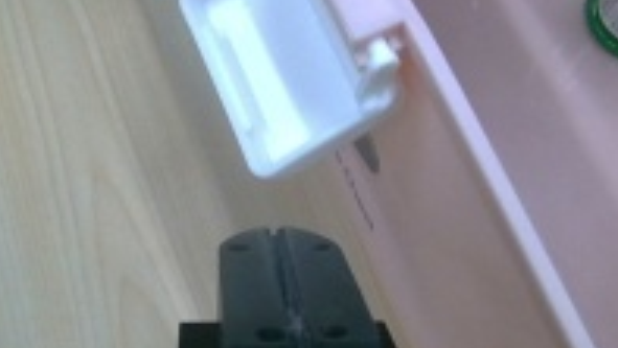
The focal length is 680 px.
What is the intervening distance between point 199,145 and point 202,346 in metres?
0.16

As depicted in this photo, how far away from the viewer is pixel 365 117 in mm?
132

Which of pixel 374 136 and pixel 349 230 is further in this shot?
pixel 349 230

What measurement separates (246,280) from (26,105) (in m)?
0.19

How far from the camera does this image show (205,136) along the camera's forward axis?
0.25 m

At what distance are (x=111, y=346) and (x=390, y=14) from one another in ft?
0.50

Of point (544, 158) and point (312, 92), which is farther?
point (544, 158)

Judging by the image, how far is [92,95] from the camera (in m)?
0.25

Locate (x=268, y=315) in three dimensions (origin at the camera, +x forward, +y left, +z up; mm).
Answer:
(86, 5, -18)

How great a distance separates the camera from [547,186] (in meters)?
0.24

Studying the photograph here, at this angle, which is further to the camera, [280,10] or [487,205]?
[280,10]

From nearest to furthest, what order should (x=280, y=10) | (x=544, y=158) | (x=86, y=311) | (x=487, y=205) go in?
1. (x=487, y=205)
2. (x=280, y=10)
3. (x=86, y=311)
4. (x=544, y=158)

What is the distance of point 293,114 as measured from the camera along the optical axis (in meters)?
0.14

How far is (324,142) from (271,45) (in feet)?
0.08

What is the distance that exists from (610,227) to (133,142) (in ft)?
0.54

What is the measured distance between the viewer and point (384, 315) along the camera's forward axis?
224 mm

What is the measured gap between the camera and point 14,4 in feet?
0.86

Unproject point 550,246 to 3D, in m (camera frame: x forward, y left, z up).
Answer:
(0.233, -0.077, -0.024)

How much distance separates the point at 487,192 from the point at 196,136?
0.15 m

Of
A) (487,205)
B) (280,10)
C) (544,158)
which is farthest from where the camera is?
(544,158)

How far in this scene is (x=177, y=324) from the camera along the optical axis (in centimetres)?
22.3

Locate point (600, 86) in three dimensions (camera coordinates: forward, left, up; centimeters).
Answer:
(25.3, -9.8, 2.9)

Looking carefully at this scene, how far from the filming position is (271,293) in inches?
3.58
